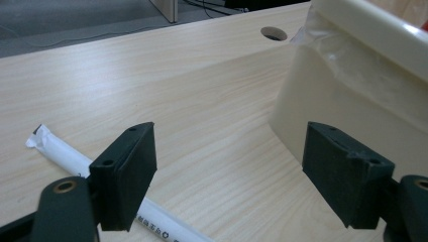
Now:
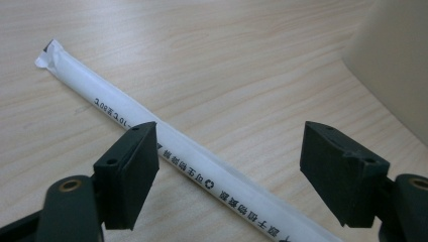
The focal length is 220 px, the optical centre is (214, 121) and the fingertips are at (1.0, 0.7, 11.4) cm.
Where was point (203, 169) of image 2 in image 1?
[160, 224]
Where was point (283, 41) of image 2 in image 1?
[224, 110]
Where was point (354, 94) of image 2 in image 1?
[275, 151]
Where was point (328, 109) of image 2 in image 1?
[256, 165]
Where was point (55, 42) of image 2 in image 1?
[43, 127]
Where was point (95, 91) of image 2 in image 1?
[76, 166]
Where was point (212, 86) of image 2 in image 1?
[169, 153]
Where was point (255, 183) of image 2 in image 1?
[199, 230]
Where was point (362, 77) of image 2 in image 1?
[282, 136]
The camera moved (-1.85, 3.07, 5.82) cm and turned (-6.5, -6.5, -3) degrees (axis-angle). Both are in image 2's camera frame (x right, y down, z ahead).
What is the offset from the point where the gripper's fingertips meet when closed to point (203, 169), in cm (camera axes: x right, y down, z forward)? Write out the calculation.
In image 1: (160, 224)
Lens distortion: small
Without the rotation = (160, 224) rotated by (6.5, 6.5, 3) degrees = (183, 191)
Parallax in y = 191 − 169 = 22 px
Pixels from centre = 191 − 121 = 70 px
Depth = (focal length × move down − pixels from centre × move ahead) ÷ parallax = (220 × 3.07 − 70 × 5.82) ÷ 22 = (675.4 − 407.4) ÷ 22 = 268 ÷ 22 = 12.2 cm
Right of the camera = (x − centre x) × depth ÷ focal length = (203 − 214) × 12.2 ÷ 220 = -0.6 cm
Down from the camera = (y − centre y) × depth ÷ focal length = (169 − 121) × 12.2 ÷ 220 = 2.7 cm
Offset = (right, down, depth) − fingertips = (-0.6, 2.7, 12.2) − (1.0, 0.7, 11.4) = (-1.6, 2.0, 0.8) cm
Is that point where the fingertips would close? no
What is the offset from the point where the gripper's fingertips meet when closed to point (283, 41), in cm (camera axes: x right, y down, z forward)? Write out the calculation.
In image 1: (224, 110)
Lens distortion: small
Without the rotation = (224, 110) rotated by (6.5, 6.5, 3) degrees = (251, 86)
Parallax in y = 86 − 41 = 45 px
Pixels from centre = 86 − 121 = -35 px
Depth = (focal length × move down − pixels from centre × move ahead) ÷ parallax = (220 × 3.07 − (-35) × 5.82) ÷ 45 = (675.4 − (-203.7)) ÷ 45 = 879.1 ÷ 45 = 19.5 cm
Right of the camera = (x − centre x) × depth ÷ focal length = (283 − 214) × 19.5 ÷ 220 = 6.1 cm
Down from the camera = (y − centre y) × depth ÷ focal length = (41 − 121) × 19.5 ÷ 220 = -7.1 cm
Offset = (right, down, depth) − fingertips = (6.1, -7.1, 19.5) − (1.0, 0.7, 11.4) = (5.1, -7.8, 8.1) cm
Is that point where the fingertips would close? no
